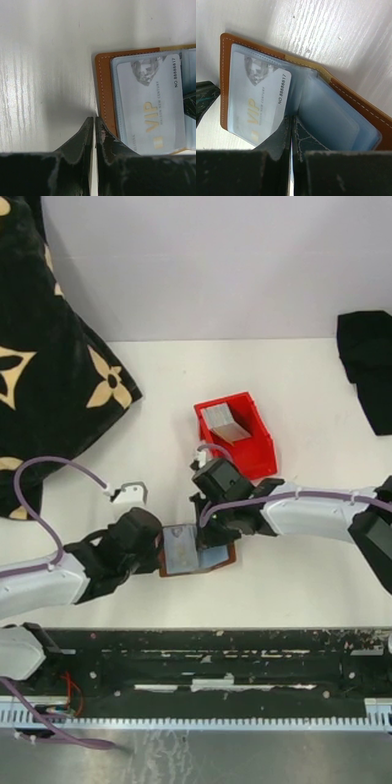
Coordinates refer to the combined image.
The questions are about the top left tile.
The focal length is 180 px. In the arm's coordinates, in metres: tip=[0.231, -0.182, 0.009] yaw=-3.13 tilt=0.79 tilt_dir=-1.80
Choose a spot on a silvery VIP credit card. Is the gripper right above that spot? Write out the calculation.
Silvery VIP credit card: at (149, 104)
Where the gripper would land: (93, 119)
Error right in the picture ≈ 0.045 m
Error up in the picture ≈ 0.012 m
Picture right, in the arm's axes = (cos(yaw), sin(yaw)) = (cos(-3.13), sin(-3.13)) = (-1.000, -0.012)
Picture up, in the arm's axes = (-sin(yaw), cos(yaw)) = (0.012, -1.000)
Move = error right * picture right + error up * picture up = 0.045 * (-1.000, -0.012) + 0.012 * (0.012, -1.000) = (-0.045, -0.013) m
Goal = tip + move = (0.231, -0.182) + (-0.045, -0.013) = (0.186, -0.195) m
Distance to move = sqrt((-0.045)^2 + (-0.013)^2) = 0.047 m
Lined up (within 0.02 m)? 0.047 >= 0.02, so no
